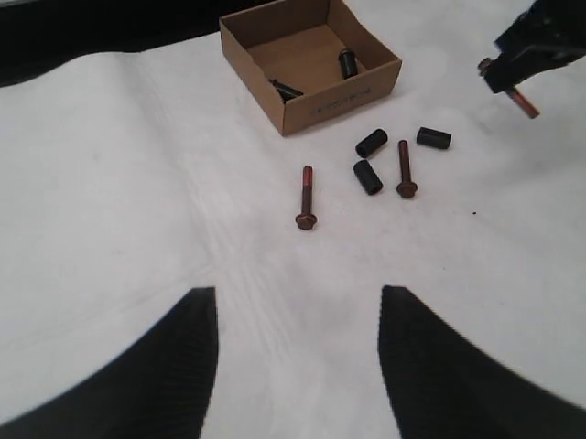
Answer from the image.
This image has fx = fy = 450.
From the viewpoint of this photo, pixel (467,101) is 55.0 cm away.
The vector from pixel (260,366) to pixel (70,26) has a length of 46.3 cm.
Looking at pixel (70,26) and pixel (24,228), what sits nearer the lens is pixel (24,228).
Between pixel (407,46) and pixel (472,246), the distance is 29.0 cm.
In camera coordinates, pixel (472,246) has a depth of 44.6 cm.
